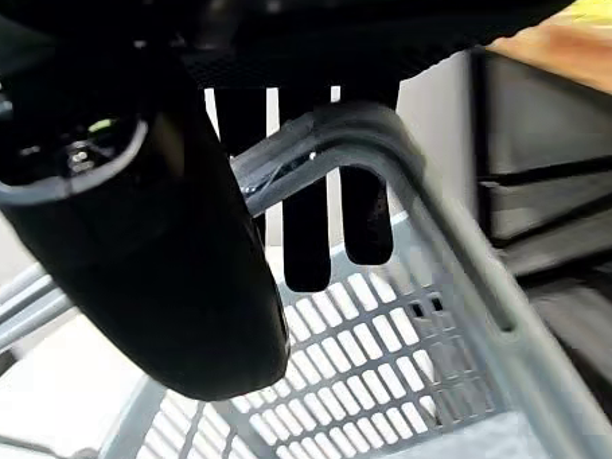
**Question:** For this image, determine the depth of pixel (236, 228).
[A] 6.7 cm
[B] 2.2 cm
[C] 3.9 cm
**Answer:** [A] 6.7 cm

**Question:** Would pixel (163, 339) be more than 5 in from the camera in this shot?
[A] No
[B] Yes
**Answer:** [A] No

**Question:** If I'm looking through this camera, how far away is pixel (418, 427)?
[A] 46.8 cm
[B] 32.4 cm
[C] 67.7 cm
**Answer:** [B] 32.4 cm

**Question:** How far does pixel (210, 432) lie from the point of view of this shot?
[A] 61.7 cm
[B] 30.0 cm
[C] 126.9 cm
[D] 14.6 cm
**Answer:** [B] 30.0 cm

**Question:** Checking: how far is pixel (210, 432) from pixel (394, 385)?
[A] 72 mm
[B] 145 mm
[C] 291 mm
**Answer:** [B] 145 mm

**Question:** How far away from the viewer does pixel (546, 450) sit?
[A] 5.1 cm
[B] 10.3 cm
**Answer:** [B] 10.3 cm

